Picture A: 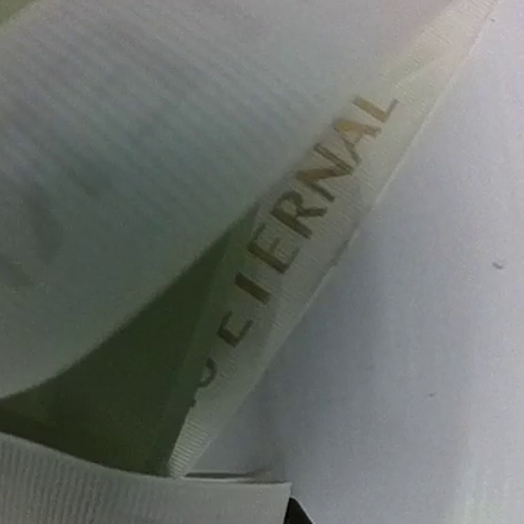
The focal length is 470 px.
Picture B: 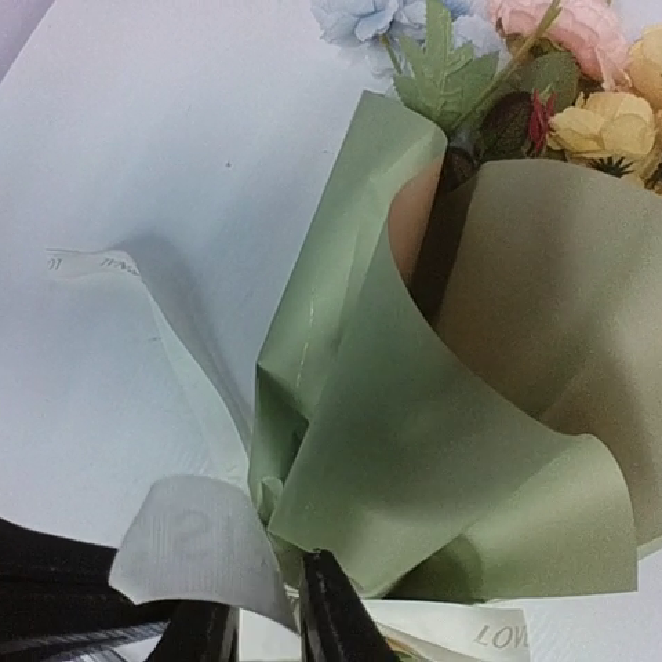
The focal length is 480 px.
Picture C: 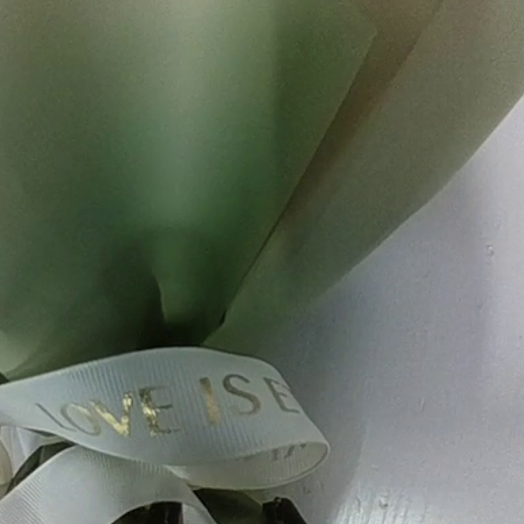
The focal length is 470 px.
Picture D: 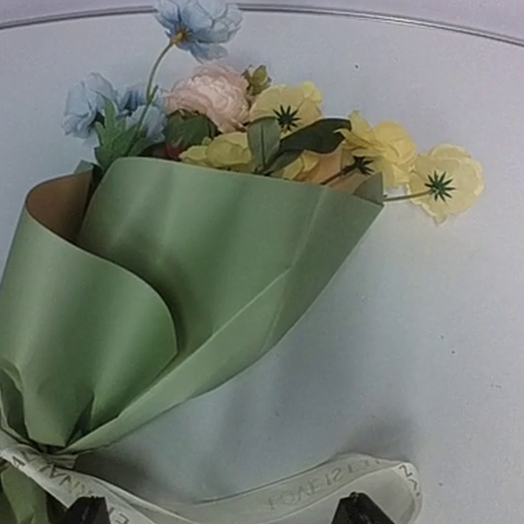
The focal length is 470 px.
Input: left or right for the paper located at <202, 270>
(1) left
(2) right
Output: 1
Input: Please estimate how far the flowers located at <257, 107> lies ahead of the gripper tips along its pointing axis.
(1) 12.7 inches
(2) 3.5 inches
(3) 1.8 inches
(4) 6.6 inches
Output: 1
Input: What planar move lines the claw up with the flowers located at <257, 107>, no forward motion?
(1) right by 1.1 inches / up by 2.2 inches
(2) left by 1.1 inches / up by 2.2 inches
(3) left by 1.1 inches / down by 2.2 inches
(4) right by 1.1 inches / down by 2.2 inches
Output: 1
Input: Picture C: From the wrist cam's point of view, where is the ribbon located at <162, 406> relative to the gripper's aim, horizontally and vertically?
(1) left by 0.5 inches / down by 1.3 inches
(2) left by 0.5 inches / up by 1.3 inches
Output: 2
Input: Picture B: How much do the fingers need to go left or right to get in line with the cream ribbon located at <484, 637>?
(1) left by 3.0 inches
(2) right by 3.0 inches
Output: 2
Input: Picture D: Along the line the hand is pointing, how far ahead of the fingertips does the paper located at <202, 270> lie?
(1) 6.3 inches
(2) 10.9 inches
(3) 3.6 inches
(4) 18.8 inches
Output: 1
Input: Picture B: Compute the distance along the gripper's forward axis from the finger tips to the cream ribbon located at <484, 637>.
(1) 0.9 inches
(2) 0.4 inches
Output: 2
